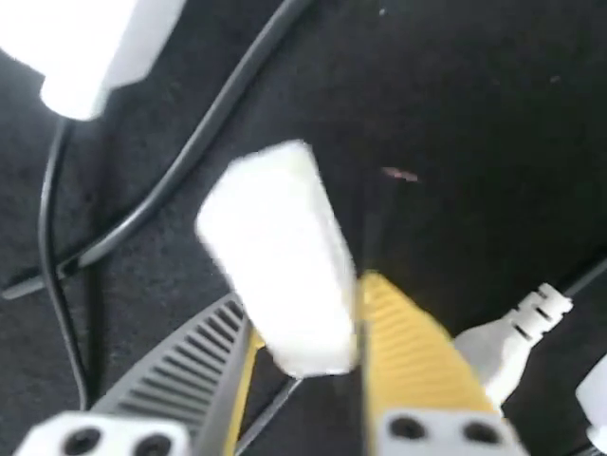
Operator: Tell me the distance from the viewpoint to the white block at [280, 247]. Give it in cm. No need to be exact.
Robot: 9 cm
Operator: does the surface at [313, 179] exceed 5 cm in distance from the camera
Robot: Yes
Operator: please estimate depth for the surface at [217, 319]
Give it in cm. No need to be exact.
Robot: 10 cm
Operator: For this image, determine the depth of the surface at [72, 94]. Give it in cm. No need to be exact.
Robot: 8 cm
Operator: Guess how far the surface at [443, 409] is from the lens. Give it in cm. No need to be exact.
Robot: 8 cm
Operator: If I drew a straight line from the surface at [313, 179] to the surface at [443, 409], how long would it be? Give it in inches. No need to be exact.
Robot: 2 in
